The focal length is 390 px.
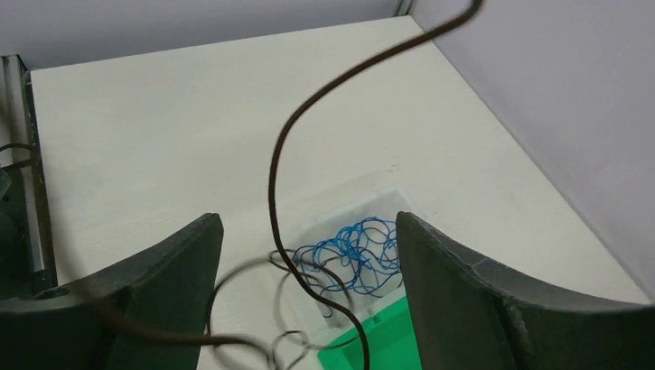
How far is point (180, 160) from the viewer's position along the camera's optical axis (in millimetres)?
528

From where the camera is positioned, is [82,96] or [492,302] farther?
[82,96]

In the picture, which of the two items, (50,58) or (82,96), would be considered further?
(50,58)

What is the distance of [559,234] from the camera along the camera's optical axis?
0.597m

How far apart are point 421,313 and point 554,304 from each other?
51mm

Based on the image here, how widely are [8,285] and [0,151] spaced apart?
18.9cm

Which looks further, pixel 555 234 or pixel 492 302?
pixel 555 234

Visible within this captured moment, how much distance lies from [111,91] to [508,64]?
648mm

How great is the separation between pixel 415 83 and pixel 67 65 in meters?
0.596

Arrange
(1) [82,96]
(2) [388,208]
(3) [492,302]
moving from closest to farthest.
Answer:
(3) [492,302] → (2) [388,208] → (1) [82,96]

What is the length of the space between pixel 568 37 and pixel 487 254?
13.40 inches

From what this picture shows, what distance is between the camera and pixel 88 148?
50.7 cm

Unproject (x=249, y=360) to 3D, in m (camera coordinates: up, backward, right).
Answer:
(-0.188, -0.417, -0.083)

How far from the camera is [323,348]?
1.323ft

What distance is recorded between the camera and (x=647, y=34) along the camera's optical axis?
1.638 ft

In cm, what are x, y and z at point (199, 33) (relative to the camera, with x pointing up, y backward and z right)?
(27.1, -68.1, -23.0)

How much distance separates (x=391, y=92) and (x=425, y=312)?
0.621m

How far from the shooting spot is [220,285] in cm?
45.2

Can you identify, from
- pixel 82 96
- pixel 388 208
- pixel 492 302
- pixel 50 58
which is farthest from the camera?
pixel 50 58

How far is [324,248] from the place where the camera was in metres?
0.470

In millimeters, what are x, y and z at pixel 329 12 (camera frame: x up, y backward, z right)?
(349, -777, 3)

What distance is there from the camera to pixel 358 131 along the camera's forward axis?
2.046 ft

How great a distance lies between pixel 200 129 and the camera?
56.1 centimetres
